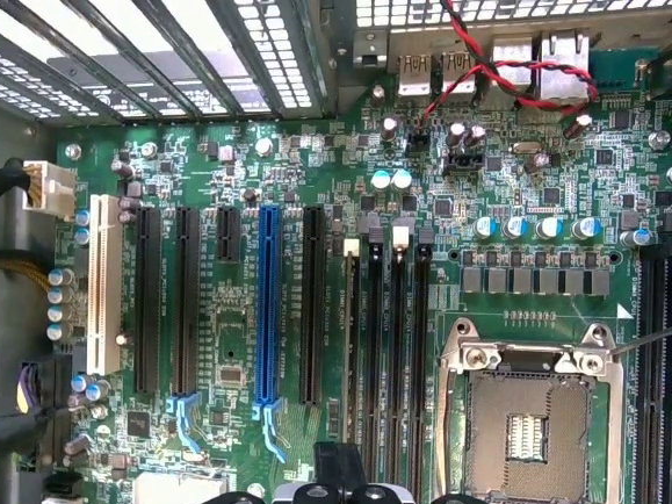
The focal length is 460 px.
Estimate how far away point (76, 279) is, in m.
0.232
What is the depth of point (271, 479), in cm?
21.9
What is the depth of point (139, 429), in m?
0.229
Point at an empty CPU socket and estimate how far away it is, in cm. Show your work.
Location: (526, 434)
Edge pixels: (467, 436), (586, 442)
Apparent size = sqrt((586 - 467)**2 + (442 - 436)**2) = 119 px
Physical size ~ 4.9 cm
Depth = focal length * physical size / apparent size = 460 * 4.9 / 119 = 18.9 cm
